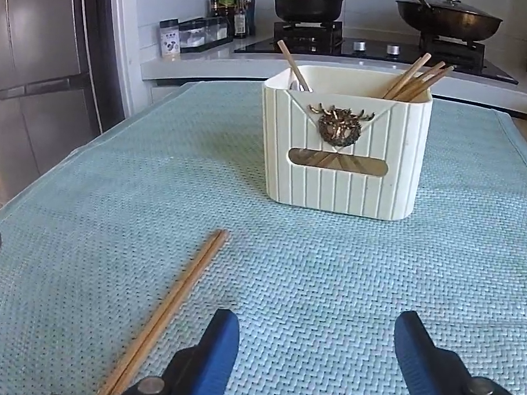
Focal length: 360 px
Figure out whether the chopstick at x=122, y=373 or the cream utensil holder at x=393, y=138 is nearer the camera.
the chopstick

Could a parallel gripper set to 0.2 m close around the cream utensil holder at x=393, y=138?
yes

